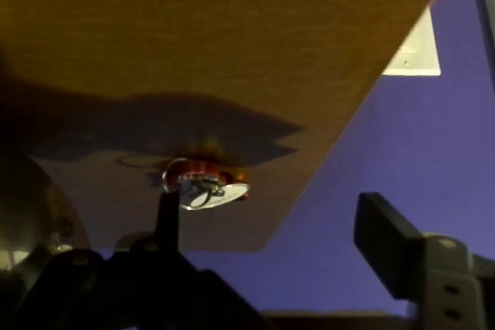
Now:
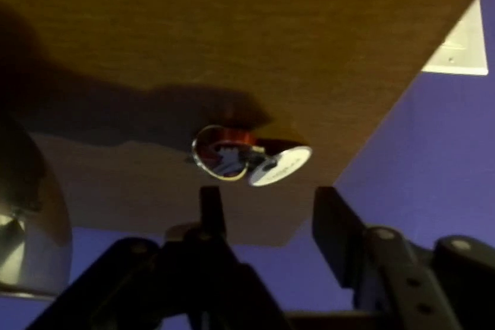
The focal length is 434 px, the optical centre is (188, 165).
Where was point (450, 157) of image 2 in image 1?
[411, 155]
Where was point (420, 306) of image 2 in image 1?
on the gripper
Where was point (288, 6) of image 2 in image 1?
[233, 66]
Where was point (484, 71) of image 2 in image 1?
[437, 72]
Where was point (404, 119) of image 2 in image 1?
[367, 122]
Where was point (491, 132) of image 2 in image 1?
[446, 129]
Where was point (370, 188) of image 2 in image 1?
[339, 189]
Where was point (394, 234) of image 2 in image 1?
on the gripper
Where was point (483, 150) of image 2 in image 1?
[440, 146]
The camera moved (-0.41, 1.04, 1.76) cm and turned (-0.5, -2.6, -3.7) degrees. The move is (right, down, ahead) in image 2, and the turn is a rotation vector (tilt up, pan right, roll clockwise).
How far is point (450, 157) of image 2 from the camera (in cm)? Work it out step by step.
Same point in image 1: (411, 155)
Lens distortion: small
With the camera's turn undone = (411, 155) rotated by (0.5, 2.6, 3.7) degrees = (437, 166)
Disparity in x = 437 - 450 = -13 px
Pixels from centre = 437 - 188 = 249 px
Depth = (focal length · move right - pixels from centre · move ahead) / disparity = (434 · (-0.41) - 249 · 1.76) / (-13) = (-177.94 - 438.24) / (-13) = -616.18 / (-13) = 47.4 cm
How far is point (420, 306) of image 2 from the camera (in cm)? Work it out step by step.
Same point in image 1: it moves with the camera, so can't triangulate
Estimated depth ≈ 8.8 cm
